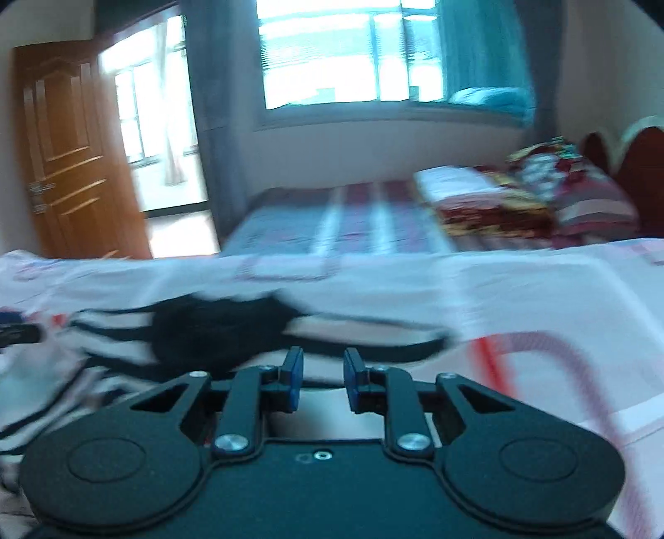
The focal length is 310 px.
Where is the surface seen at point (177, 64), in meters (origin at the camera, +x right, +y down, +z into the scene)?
(-1.651, -2.430, 2.467)

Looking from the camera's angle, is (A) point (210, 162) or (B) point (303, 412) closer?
(B) point (303, 412)

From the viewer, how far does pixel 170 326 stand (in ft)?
0.86

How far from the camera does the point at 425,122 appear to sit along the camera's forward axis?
1477mm

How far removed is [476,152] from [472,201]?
75.5cm

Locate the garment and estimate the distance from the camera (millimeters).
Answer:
[216, 327], 257 millimeters

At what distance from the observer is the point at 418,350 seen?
0.717 ft

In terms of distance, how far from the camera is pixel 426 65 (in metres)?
1.49

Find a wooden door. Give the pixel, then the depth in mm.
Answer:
(79, 157), 1361 mm

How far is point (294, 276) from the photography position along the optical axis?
1.078 ft

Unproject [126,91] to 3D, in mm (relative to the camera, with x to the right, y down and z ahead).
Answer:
(-2320, -2226, 2487)

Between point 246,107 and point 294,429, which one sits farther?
point 246,107

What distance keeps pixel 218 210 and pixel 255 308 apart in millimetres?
1587

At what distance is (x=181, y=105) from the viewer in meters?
2.77

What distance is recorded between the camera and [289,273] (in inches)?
13.24

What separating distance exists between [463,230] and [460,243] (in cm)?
7.9

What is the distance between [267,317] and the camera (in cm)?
26.4

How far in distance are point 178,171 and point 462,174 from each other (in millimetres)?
3068

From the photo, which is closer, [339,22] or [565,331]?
[565,331]
